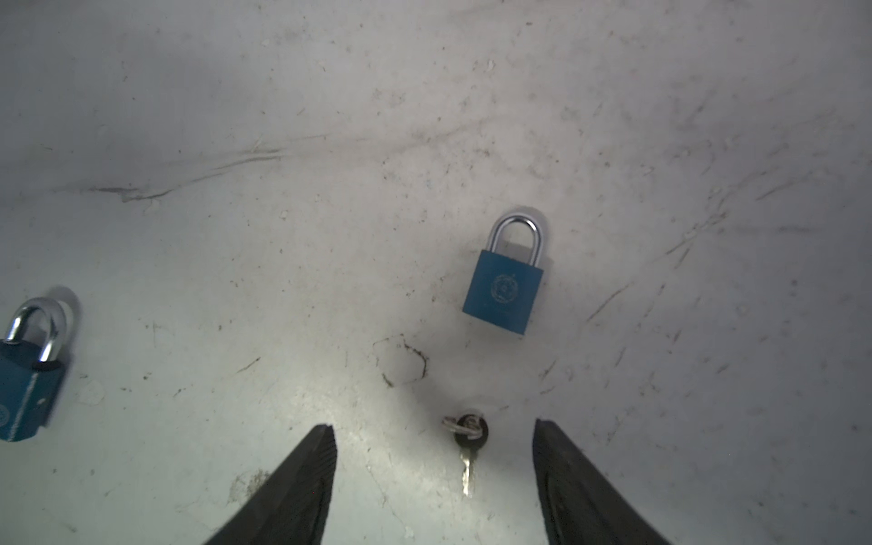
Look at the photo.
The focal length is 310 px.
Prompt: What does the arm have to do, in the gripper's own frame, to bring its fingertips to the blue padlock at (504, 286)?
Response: 29 mm to the right; 29 mm up; 37 mm forward

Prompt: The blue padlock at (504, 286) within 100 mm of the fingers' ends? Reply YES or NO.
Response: YES

